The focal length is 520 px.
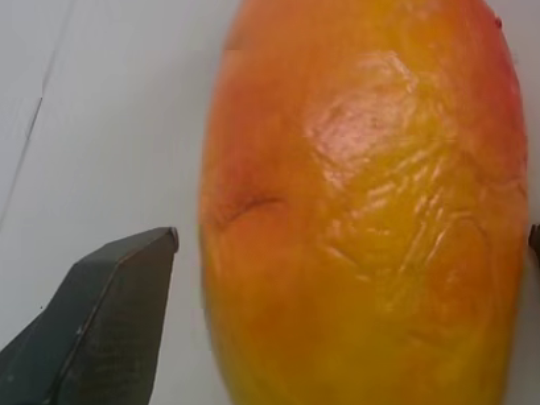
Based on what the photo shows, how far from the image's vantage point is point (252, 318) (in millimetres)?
76

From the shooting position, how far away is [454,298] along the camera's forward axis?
0.068 meters

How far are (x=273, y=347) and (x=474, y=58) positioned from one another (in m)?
0.051

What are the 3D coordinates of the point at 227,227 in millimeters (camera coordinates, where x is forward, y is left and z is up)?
(82, 7, -4)

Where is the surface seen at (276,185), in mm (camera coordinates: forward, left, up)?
(77, -1, 2)

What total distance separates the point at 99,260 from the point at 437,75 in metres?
0.054

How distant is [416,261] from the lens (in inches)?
2.62

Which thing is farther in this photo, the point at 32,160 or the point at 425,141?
the point at 32,160

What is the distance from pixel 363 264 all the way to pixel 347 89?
2.5 centimetres

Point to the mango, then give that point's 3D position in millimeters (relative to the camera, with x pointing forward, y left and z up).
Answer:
(369, 215), at (69, -13, -2)

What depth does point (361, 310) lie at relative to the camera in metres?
0.067

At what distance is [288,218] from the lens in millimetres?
75

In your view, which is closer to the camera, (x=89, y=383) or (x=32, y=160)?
(x=89, y=383)

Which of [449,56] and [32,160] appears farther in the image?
[32,160]

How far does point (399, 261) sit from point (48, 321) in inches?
1.75

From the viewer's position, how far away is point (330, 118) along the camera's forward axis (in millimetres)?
74

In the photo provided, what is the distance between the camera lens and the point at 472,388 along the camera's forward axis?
0.069 m

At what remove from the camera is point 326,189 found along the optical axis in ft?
0.238
